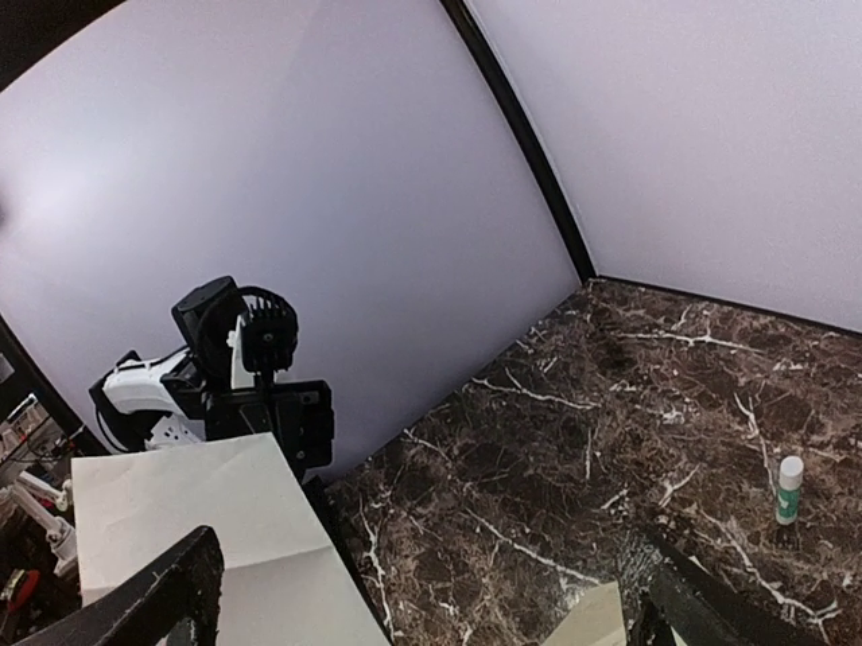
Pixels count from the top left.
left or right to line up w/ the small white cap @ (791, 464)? Relative to my fingers, the small white cap @ (791, 464) is on my right.
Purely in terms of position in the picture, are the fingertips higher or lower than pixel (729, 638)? In the picture, the fingertips appear higher than pixel (729, 638).
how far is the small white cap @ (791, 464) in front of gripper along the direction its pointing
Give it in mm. The gripper's remaining advance to be level with the small white cap @ (791, 464) is 164 mm.
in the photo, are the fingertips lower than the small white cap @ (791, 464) Yes.
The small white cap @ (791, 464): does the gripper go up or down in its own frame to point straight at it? In the gripper frame, pointing straight at the small white cap @ (791, 464) requires the gripper to move down.
